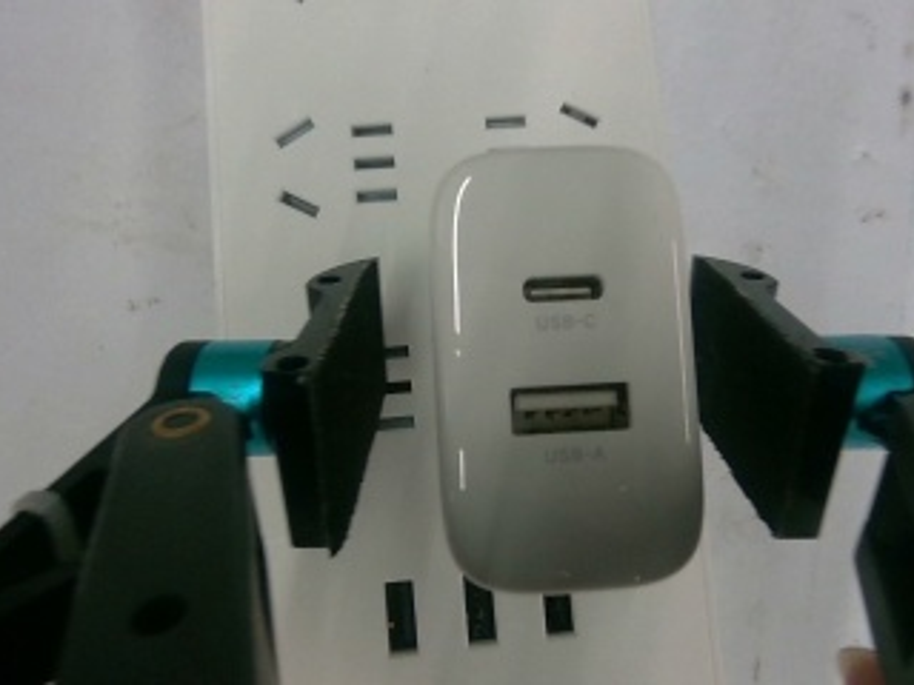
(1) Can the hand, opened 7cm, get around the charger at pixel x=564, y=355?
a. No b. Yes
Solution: b.
